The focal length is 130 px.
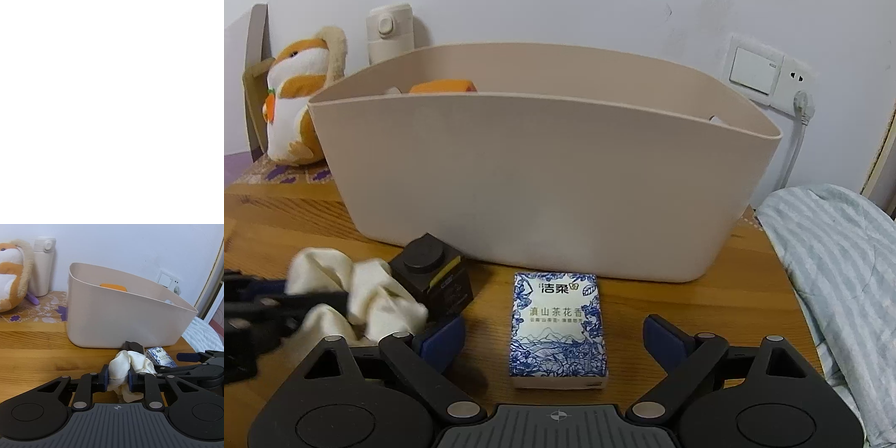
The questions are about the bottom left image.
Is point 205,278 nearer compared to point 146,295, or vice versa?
point 146,295

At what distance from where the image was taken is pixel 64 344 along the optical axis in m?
0.221

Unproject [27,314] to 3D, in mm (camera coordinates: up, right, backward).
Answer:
(51, -200, -252)

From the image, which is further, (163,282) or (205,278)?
(205,278)

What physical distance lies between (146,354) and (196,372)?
4.93 inches

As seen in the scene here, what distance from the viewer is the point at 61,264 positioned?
34.6cm

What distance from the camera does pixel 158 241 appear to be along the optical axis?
0.376 metres

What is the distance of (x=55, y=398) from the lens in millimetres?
64

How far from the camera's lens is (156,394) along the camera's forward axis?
0.069m

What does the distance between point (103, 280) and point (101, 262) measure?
4.34 inches

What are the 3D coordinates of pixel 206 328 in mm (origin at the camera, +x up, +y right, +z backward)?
(33, 410, -453)

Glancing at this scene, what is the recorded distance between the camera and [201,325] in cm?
47.4

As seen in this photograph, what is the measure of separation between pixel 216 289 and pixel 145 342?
0.778 m

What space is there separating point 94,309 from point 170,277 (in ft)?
1.630

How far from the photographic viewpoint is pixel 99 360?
0.217 m

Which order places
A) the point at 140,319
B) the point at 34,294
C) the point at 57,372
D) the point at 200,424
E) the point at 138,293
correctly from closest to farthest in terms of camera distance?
the point at 200,424 → the point at 57,372 → the point at 140,319 → the point at 34,294 → the point at 138,293

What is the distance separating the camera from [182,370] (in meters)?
0.146

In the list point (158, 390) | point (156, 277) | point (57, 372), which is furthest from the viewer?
point (156, 277)

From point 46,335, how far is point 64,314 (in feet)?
0.287

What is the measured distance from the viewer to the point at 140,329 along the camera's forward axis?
8.56 inches

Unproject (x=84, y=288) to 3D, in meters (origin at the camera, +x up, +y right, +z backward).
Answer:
(0.059, -0.034, -0.149)

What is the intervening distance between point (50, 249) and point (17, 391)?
12.87 inches

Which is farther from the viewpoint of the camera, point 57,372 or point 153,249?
point 153,249
